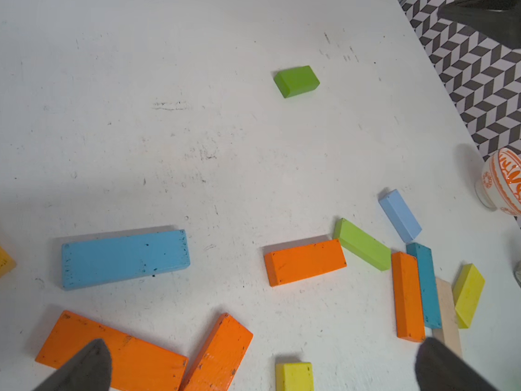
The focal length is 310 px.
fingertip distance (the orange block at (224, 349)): 163 millimeters
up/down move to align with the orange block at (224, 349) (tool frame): Down: 133 millimeters
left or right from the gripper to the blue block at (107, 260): Left
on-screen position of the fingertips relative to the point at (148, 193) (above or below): Below
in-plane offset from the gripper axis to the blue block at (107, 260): Left: 102 millimeters and down: 67 millimeters
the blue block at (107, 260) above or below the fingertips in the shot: Above
